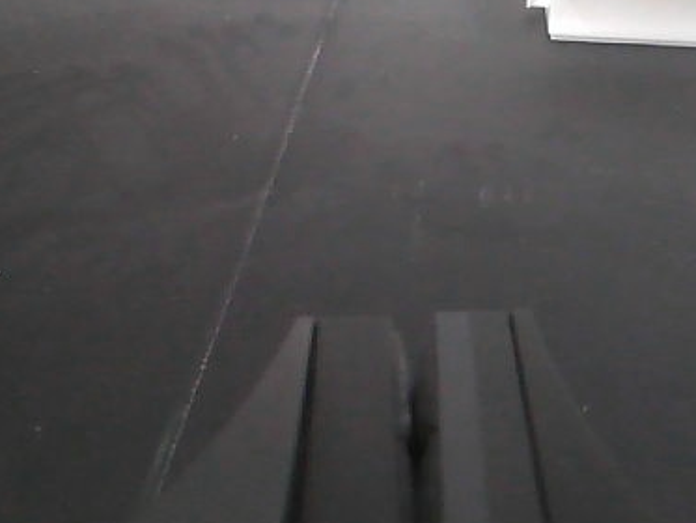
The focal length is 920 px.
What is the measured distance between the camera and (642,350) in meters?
0.335

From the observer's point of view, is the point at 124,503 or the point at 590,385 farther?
the point at 590,385

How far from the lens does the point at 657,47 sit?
0.521 meters

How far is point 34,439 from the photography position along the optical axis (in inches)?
12.40

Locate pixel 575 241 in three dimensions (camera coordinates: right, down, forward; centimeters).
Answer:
(9.5, -0.8, 38.3)

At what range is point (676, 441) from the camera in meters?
0.304

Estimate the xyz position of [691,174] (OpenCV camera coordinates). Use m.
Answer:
(0.160, -0.040, 0.421)

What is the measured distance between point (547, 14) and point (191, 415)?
0.358 metres

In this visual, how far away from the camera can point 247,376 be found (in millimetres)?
332

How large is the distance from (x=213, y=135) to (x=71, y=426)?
0.180 m

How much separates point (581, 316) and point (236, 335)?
0.129 metres

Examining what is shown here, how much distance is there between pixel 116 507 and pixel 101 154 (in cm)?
20.0

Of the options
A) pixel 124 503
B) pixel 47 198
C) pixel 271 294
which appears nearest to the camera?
pixel 124 503

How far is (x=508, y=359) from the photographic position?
101 millimetres

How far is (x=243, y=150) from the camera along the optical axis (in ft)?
1.461

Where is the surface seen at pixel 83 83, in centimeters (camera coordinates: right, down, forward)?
(-14.2, -9.6, 50.0)

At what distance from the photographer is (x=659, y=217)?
395 mm

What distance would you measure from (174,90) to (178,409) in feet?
0.733

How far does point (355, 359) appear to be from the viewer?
103 millimetres

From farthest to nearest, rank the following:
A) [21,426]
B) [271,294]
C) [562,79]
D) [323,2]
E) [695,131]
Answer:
[323,2], [562,79], [695,131], [271,294], [21,426]

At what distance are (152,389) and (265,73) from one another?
0.231m

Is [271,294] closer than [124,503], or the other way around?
[124,503]

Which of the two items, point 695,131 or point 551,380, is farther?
point 695,131
